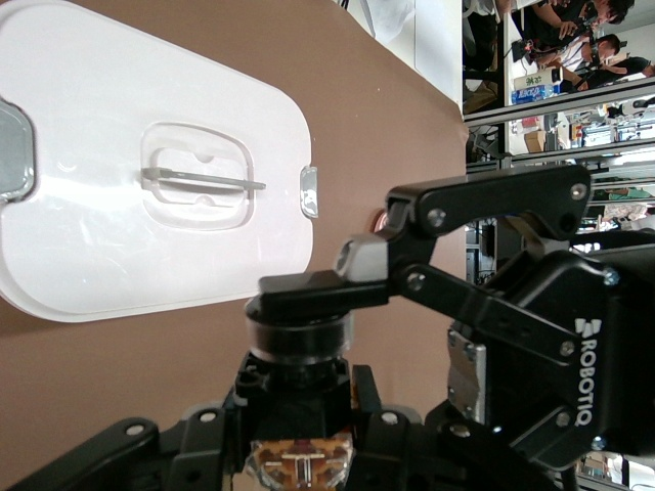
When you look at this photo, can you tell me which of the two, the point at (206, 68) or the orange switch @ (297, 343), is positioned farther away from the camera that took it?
I'd go with the point at (206, 68).

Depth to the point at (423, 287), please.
116 mm from the camera.

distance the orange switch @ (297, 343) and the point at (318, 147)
roughly 661 mm

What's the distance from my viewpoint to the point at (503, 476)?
Roughly 91 mm from the viewpoint.

